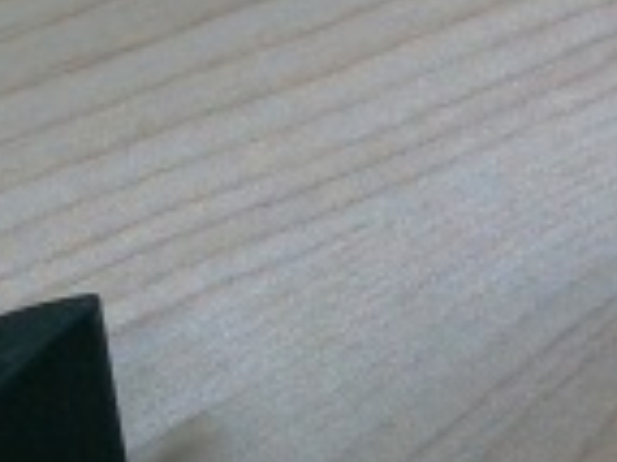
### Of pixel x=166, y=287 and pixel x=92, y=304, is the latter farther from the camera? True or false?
False.

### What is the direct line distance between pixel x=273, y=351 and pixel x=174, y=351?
1.3 cm.

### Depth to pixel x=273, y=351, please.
12.6 cm.

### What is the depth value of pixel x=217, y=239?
13.6 cm.

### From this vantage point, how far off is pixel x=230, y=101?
14.7 cm.

